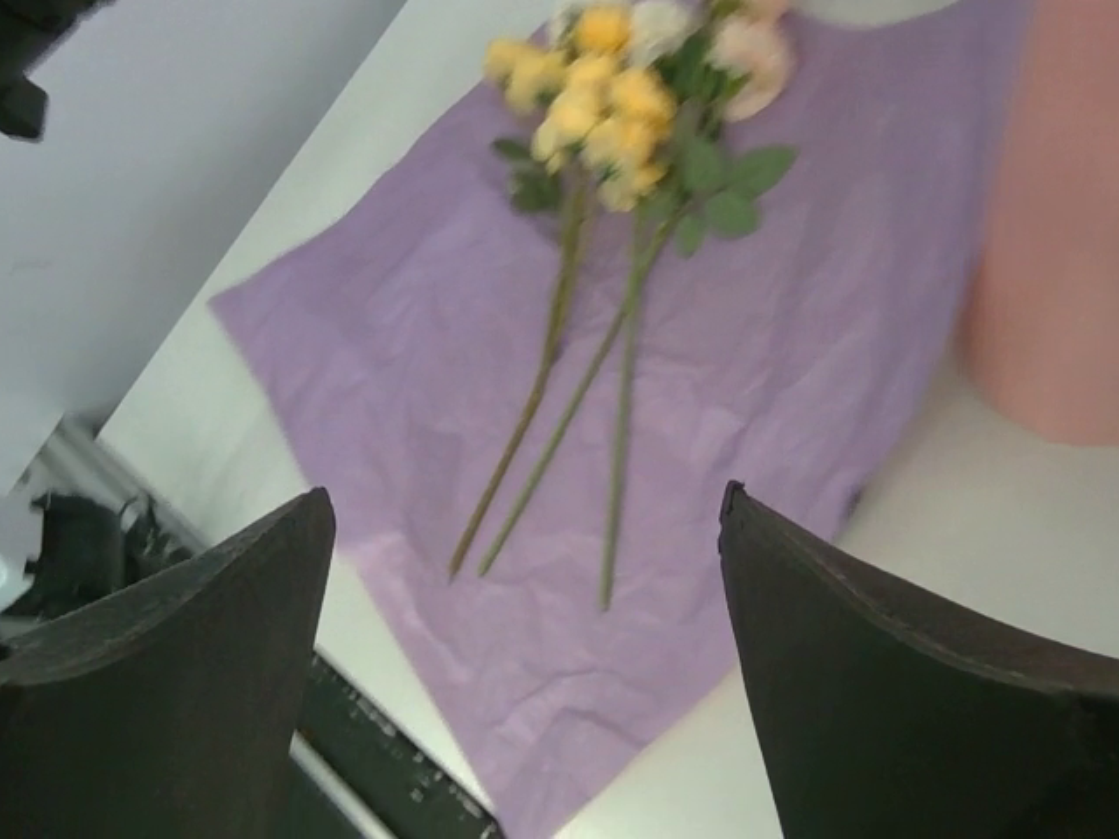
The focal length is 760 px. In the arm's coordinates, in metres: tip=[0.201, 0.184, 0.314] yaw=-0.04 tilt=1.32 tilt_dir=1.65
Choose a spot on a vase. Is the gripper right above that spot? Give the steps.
Vase: at (1116, 313)
Spot straight below the gripper: (778, 653)
Gap right in the picture ≈ 0.158 m
Gap up in the picture ≈ 0.105 m
Picture right, in the arm's axes = (cos(yaw), sin(yaw)) = (cos(-0.04), sin(-0.04)) = (0.999, -0.040)
Picture up, in the arm's axes = (-sin(yaw), cos(yaw)) = (0.040, 0.999)
Move = gap right · picture right + gap up · picture up = 0.158 · (0.999, -0.040) + 0.105 · (0.040, 0.999) = (0.162, 0.099) m
New position = tip + move = (0.201, 0.184) + (0.162, 0.099) = (0.363, 0.283) m
Length of the move = √(0.162² + 0.099²) = 0.190 m
Lined up (within 0.02 m)? 0.190 ≥ 0.02, so no
